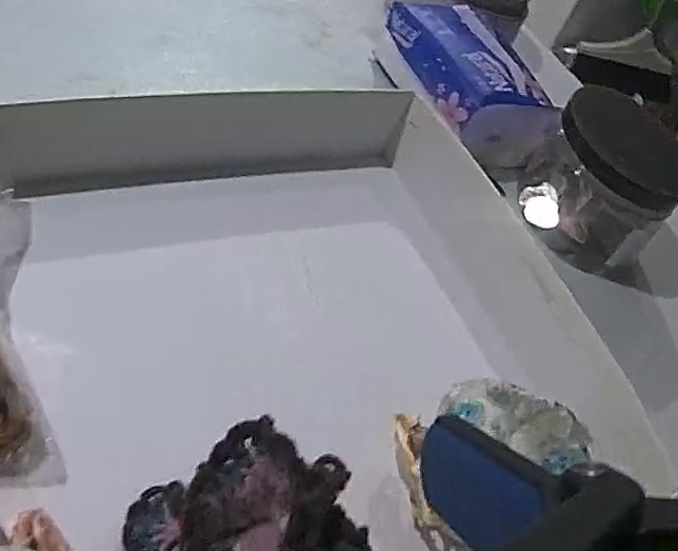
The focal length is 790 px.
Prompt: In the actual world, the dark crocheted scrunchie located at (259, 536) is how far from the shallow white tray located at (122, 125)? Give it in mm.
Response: Just about 218 mm.

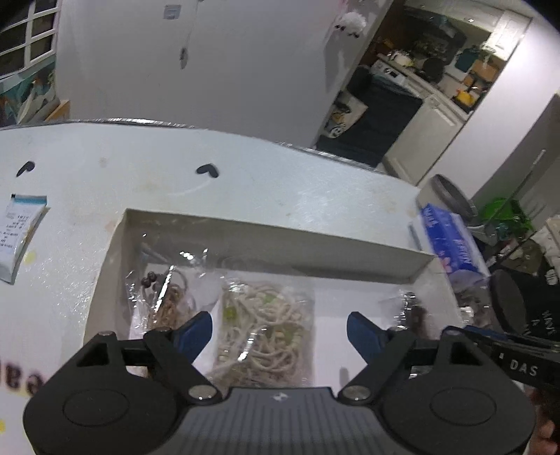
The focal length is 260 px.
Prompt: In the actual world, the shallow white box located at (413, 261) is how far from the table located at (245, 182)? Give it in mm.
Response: Just about 215 mm.

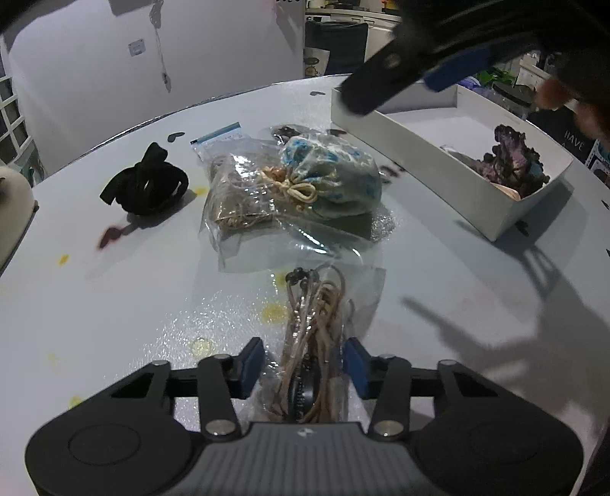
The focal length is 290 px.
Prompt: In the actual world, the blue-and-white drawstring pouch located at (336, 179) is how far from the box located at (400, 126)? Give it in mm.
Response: Just about 137 mm.

